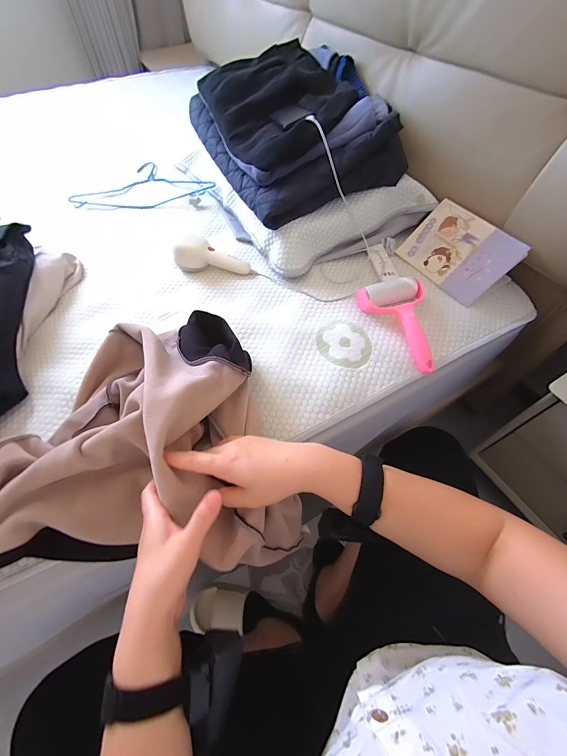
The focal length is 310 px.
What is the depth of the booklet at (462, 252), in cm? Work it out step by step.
Edge pixels: (424, 220), (500, 278)
True span: about 19.2 cm
Span in pixels = sqrt((500 - 424)^2 + (278 - 220)^2) = 96 px
Depth = focal length * true span / span in pixels = 310 * 19.2 / 96 = 62.0 cm
